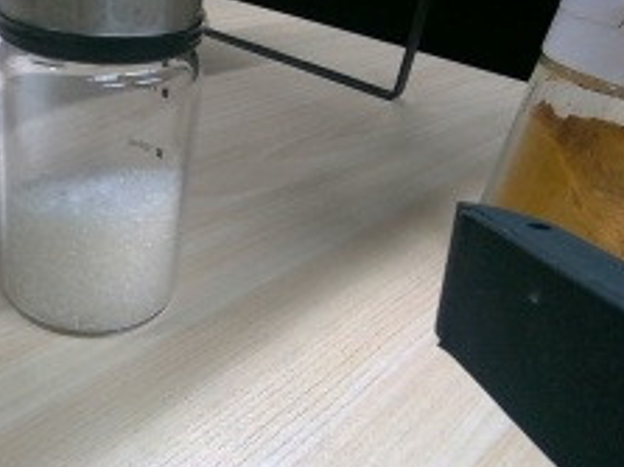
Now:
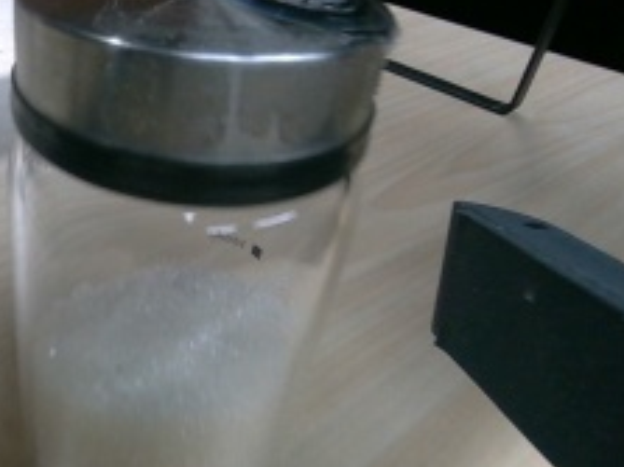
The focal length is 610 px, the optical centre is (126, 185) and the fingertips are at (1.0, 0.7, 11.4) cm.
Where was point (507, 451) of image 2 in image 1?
[339, 290]
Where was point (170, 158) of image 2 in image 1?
[80, 34]
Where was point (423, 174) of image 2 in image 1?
[316, 138]
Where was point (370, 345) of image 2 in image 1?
[253, 236]
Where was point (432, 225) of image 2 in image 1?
[316, 168]
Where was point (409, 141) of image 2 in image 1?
[309, 116]
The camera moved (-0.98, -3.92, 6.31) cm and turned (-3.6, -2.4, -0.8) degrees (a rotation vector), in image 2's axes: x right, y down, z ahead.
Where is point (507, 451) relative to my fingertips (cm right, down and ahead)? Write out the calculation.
In image 1: (339, 290)
Lens distortion: small
Without the rotation = (339, 290) rotated by (3.6, 2.4, 0.8) degrees = (365, 255)
Disparity in y = 255 - 451 = -196 px
Pixels from centre = 255 - 185 = 70 px
Depth = (focal length * move down - pixels from centre * move ahead) / disparity = (610 * (-3.92) - 70 * 6.31) / (-196) = (-2391.2 - 441.7) / (-196) = -2832.9 / (-196) = 14.5 cm
Right of the camera: about 9.2 cm
Down from the camera: about 6.4 cm
Offset = (right, down, depth) - fingertips = (9.2, 6.4, 14.5) - (1.0, 0.7, 11.4) = (8.2, 5.7, 3.1) cm
Between the fingers? no
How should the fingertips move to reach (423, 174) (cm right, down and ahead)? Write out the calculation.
In image 1: (316, 138)
Lens distortion: small
Without the rotation = (316, 138) rotated by (3.6, 2.4, 0.8) degrees = (347, 101)
Disparity in x = 347 - 423 = -76 px
Pixels from centre = 347 - 126 = 221 px
Depth = (focal length * move right - pixels from centre * move ahead) / disparity = (610 * (-0.98) - 221 * 6.31) / (-76) = (-597.8 - 1394.51) / (-76) = -1992.31 / (-76) = 26.2 cm
Right of the camera = (x - centre x) * depth / focal length = (423 - 126) * 26.2 / 610 = 12.8 cm
Down from the camera = (y - centre y) * depth / focal length = (174 - 185) * 26.2 / 610 = -0.5 cm
Offset = (right, down, depth) - fingertips = (12.8, -0.5, 26.2) - (1.0, 0.7, 11.4) = (11.8, -1.2, 14.8) cm
Between the fingers? no
